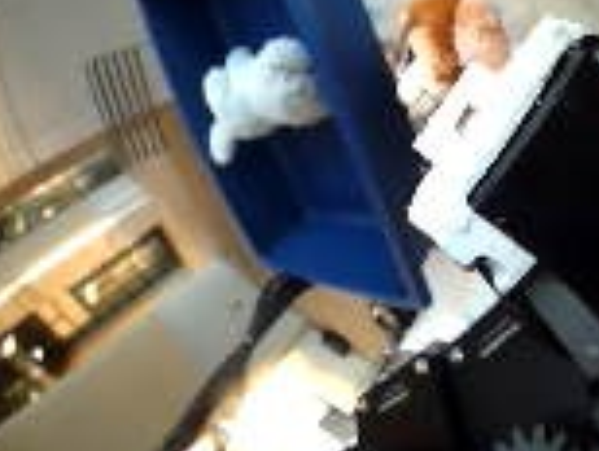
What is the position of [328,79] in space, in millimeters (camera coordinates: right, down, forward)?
(15, -81, 151)

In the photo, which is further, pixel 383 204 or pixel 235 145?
pixel 235 145

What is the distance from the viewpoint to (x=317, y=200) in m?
0.395

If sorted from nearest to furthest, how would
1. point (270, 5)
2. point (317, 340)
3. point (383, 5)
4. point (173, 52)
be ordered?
point (383, 5) → point (270, 5) → point (173, 52) → point (317, 340)

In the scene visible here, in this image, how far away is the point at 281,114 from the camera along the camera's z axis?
0.238 m

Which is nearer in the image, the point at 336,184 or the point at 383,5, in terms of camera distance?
the point at 383,5

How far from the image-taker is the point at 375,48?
0.192 metres

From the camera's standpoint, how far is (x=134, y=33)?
1081 mm

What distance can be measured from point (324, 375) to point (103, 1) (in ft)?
11.809

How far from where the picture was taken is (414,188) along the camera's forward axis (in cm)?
22.3

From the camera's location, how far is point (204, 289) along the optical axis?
4.451m

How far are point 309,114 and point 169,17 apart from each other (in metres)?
0.227

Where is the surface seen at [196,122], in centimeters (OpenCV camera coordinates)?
(-12.4, -11.3, 32.6)

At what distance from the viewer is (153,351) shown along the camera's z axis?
384.9 centimetres

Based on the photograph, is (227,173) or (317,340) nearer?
(227,173)

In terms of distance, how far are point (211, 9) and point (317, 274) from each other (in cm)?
34.2

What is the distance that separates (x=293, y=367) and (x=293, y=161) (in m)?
3.425

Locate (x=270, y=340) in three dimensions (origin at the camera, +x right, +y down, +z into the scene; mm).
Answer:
(-368, 1395, 3636)

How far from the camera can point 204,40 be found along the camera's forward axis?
31.1 cm

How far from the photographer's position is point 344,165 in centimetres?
31.5

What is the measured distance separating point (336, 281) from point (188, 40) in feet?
1.051

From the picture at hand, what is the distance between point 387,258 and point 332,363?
3361 millimetres

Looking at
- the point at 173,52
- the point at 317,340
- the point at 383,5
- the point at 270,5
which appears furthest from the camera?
the point at 317,340
